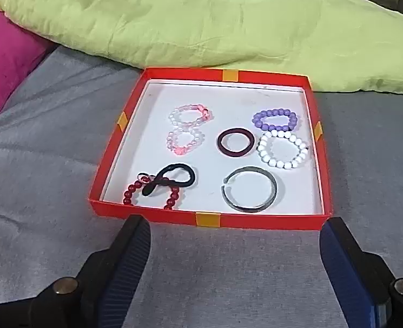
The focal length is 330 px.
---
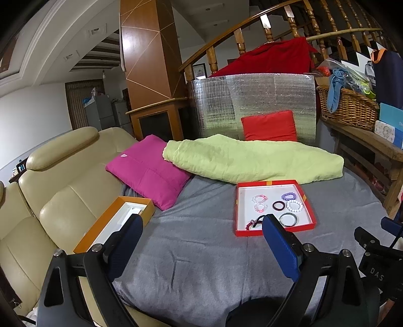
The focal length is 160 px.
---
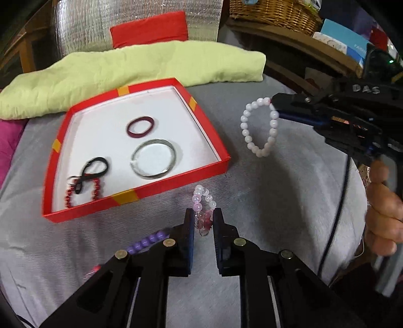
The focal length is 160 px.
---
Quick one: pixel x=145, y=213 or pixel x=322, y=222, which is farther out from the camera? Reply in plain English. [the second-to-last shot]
Pixel x=145, y=213 is the farther one.
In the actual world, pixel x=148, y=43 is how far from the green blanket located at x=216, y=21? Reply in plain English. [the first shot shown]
119 mm
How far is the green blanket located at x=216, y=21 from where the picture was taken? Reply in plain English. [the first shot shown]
About 522 mm from the camera.
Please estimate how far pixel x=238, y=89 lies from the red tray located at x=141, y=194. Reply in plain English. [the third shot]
It's about 367 mm.
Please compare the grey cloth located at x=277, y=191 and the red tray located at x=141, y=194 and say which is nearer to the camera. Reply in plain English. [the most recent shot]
That would be the red tray.
